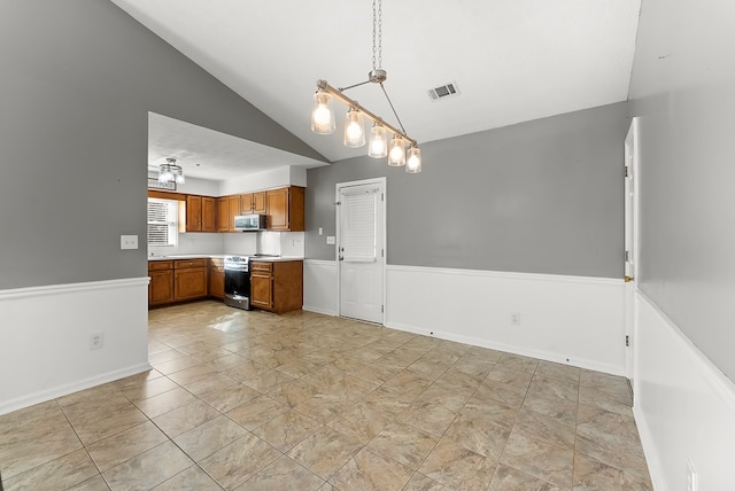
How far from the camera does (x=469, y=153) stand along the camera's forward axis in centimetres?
377

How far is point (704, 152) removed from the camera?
1100 millimetres

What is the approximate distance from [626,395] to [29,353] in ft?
15.5

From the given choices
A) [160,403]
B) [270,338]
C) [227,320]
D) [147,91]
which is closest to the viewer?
[160,403]

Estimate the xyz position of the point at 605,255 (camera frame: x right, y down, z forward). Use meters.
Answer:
(2.29, 0.09, 3.03)

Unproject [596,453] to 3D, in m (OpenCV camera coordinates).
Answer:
(1.36, 1.24, 1.87)

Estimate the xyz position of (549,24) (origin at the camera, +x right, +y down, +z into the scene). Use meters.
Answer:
(1.36, -1.66, 2.36)

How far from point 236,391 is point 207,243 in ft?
16.6

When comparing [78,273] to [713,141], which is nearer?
[713,141]

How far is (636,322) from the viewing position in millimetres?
2312

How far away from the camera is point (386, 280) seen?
4.52 m

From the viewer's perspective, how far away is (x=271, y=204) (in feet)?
18.3

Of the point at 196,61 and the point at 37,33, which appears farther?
the point at 196,61

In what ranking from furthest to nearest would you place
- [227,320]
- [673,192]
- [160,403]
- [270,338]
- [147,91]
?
1. [227,320]
2. [270,338]
3. [147,91]
4. [160,403]
5. [673,192]

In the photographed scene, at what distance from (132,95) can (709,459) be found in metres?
4.33

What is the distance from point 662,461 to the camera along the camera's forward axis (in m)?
1.56

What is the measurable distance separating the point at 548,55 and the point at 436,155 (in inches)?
62.6

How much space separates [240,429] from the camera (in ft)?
6.83

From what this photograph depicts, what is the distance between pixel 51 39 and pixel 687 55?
13.5 feet

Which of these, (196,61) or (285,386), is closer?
(285,386)

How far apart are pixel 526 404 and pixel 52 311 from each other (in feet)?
12.6

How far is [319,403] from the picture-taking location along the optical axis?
2.42m

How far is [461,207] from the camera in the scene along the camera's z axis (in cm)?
385
